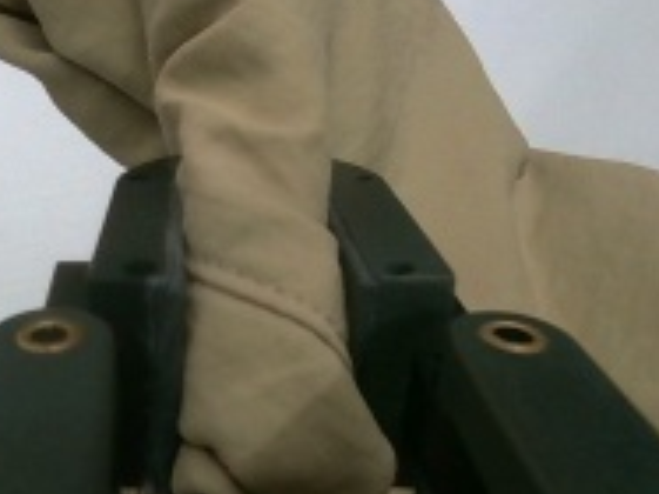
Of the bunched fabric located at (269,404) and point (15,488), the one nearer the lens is point (15,488).
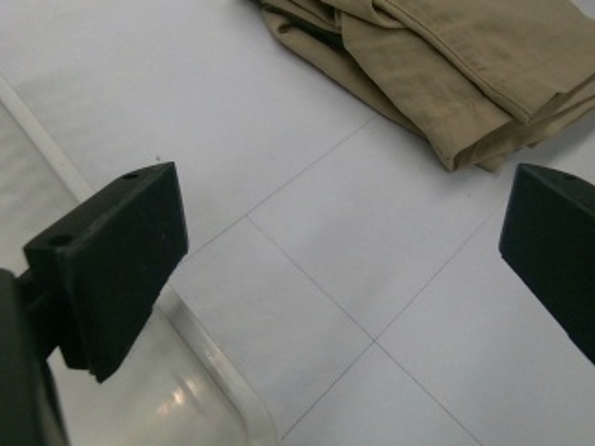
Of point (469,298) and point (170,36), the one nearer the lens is point (469,298).
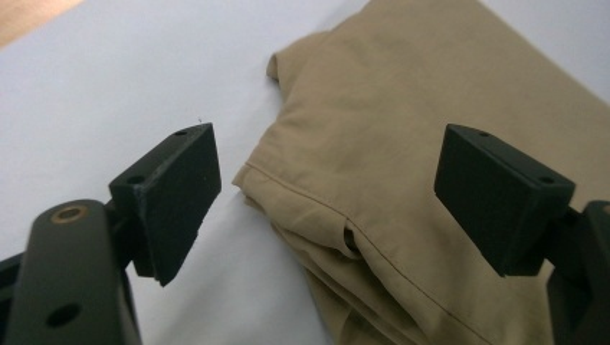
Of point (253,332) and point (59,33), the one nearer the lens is point (253,332).
